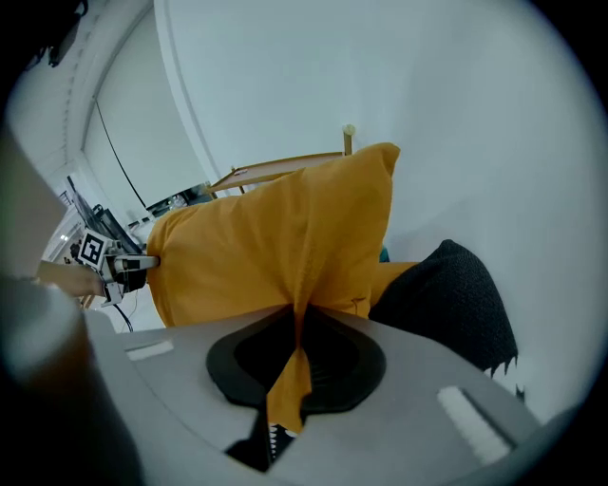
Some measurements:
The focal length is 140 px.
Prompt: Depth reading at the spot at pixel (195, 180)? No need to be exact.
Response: 110 cm

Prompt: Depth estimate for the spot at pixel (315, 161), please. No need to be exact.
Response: 62 cm

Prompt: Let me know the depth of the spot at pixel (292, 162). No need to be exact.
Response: 66 cm

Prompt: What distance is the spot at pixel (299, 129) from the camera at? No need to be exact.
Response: 61 cm

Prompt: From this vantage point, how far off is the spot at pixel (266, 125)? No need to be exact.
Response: 62 cm

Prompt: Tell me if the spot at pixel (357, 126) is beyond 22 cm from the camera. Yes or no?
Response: yes

